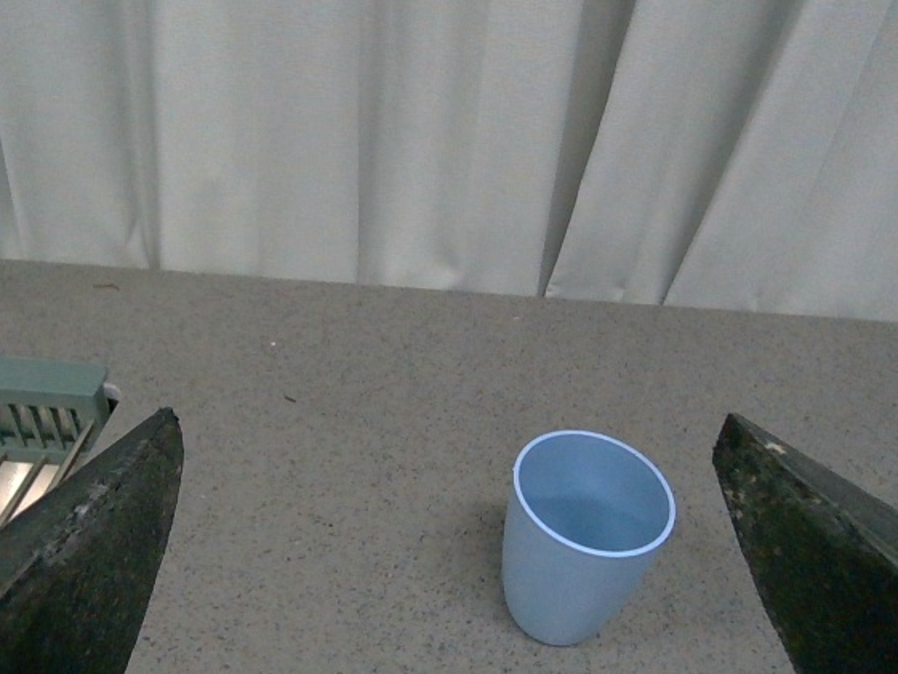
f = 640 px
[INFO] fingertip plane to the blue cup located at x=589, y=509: 18 centimeters
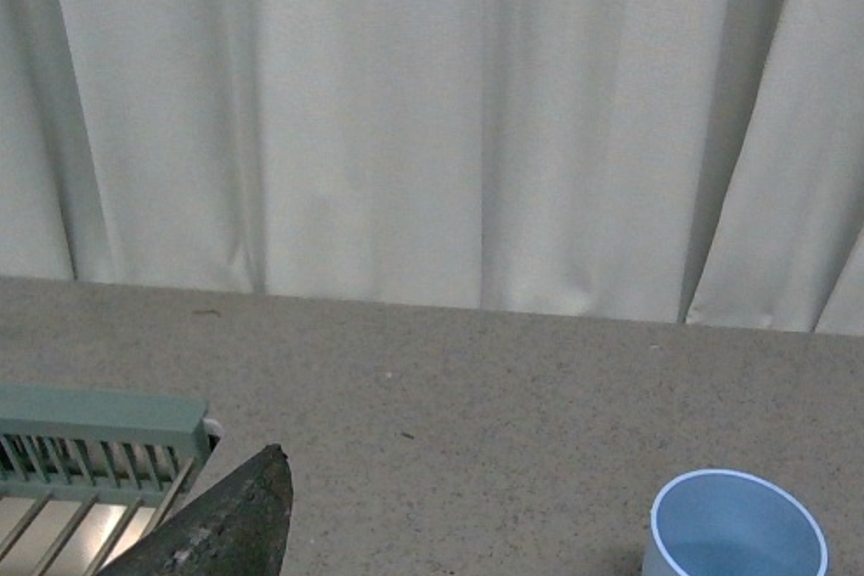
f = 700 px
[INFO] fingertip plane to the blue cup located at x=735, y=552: 18 centimeters
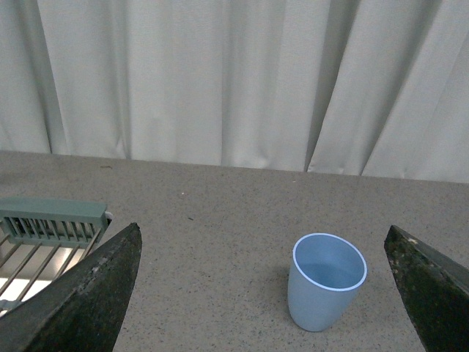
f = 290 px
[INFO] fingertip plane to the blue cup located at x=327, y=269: 18 centimeters
